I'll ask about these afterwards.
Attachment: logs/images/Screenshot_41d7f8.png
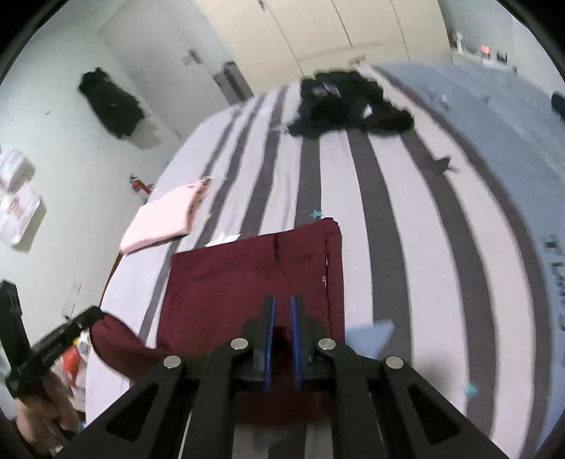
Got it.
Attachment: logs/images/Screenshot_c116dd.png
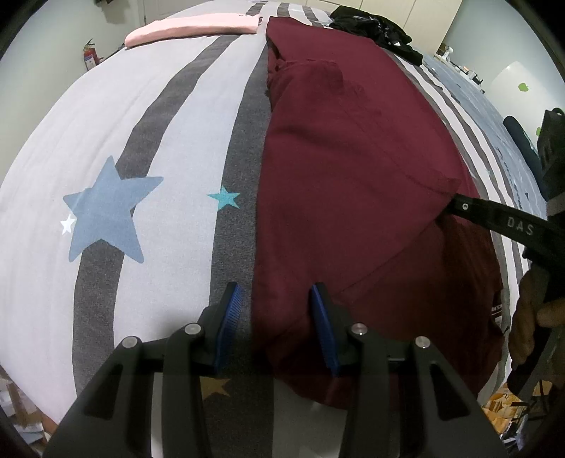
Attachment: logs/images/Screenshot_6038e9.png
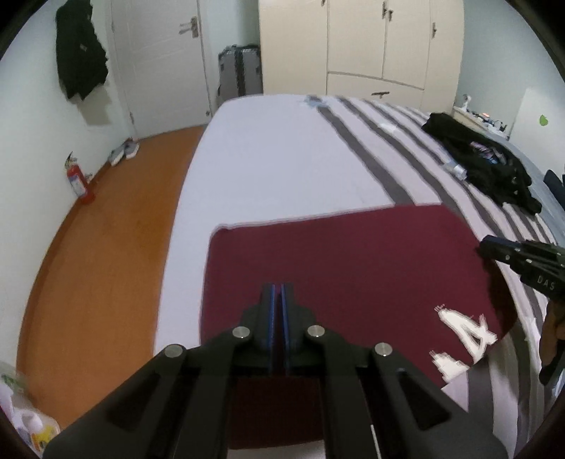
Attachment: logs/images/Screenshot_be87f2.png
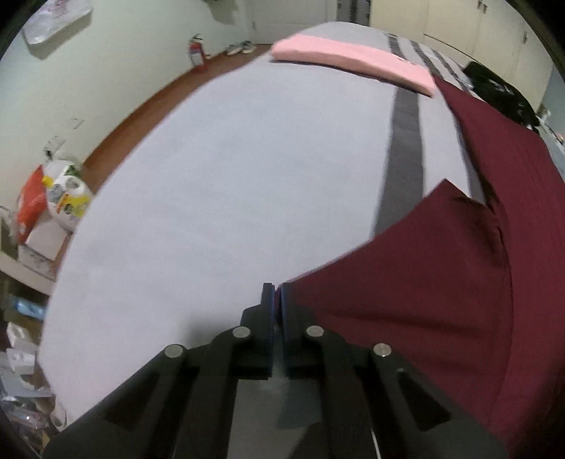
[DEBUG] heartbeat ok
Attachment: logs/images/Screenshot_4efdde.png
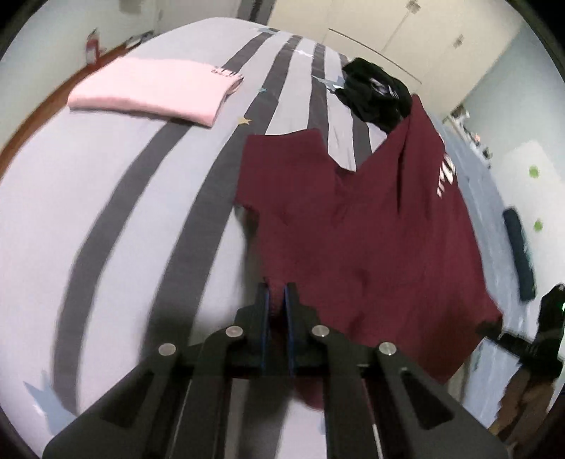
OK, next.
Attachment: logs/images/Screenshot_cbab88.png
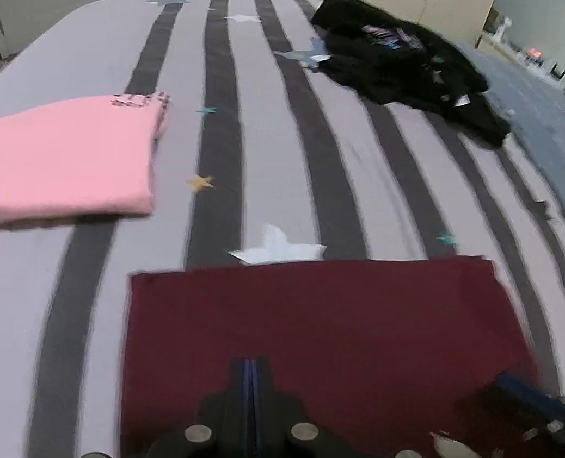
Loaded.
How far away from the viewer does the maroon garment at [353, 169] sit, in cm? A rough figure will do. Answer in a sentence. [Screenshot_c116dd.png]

The maroon garment at [353, 169] sits about 15 centimeters away.

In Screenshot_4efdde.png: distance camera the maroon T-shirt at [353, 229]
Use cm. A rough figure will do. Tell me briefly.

Roughly 22 centimeters.

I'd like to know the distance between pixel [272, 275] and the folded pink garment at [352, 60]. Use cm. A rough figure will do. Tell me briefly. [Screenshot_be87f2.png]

Somewhere around 38 centimeters.

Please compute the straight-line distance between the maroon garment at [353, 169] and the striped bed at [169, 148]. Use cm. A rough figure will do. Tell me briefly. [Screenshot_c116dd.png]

Approximately 15 centimeters.

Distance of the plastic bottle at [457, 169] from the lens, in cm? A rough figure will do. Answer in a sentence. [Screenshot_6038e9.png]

It's about 36 centimeters away.

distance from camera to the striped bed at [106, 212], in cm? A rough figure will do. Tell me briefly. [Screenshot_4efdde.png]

Depth: 16 centimeters.

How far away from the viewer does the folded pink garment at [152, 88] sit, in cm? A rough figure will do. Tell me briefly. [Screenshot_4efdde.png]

22 centimeters or so.

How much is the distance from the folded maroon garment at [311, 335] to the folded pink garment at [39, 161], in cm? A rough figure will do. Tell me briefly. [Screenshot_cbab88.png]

Just about 26 centimeters.

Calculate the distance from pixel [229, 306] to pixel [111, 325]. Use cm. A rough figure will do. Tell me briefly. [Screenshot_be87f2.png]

Straight line: 12 centimeters.

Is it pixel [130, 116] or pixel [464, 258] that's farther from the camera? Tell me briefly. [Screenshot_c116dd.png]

Farther: pixel [130, 116]

